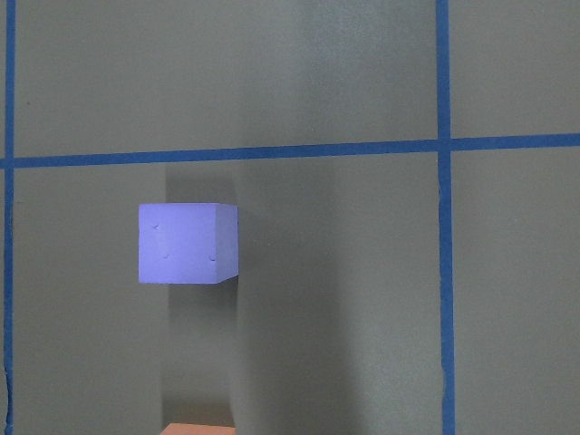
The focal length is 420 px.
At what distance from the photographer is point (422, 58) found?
0.345m

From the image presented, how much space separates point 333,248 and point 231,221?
88 mm

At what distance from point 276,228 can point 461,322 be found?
16.9 centimetres

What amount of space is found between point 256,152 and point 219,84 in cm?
7.0

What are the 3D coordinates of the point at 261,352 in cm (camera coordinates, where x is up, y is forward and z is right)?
(-11.9, 36.2, -2.5)

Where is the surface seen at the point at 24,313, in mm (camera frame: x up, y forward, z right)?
(-93, 399, -254)

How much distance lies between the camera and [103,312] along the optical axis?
386 millimetres

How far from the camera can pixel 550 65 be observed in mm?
330

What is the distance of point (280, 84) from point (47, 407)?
370 millimetres

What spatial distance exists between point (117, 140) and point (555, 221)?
0.380 m

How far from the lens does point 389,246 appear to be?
34.7cm

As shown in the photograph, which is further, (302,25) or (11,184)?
(11,184)

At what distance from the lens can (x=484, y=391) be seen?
1.095ft

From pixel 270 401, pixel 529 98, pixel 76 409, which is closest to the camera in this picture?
pixel 529 98

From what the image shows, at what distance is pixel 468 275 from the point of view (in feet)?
1.106

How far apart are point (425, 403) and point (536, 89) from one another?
268 millimetres

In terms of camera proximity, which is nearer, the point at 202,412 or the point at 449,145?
the point at 449,145

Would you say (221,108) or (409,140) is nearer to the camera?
(409,140)

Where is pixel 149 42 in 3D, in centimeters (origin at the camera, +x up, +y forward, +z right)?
(15.9, 38.2, -12.8)

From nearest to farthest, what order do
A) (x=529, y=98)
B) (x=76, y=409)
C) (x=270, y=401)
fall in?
(x=529, y=98)
(x=270, y=401)
(x=76, y=409)

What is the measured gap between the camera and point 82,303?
0.389 meters

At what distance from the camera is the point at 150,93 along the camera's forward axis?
38.2 cm

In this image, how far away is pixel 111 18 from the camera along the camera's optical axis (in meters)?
0.389
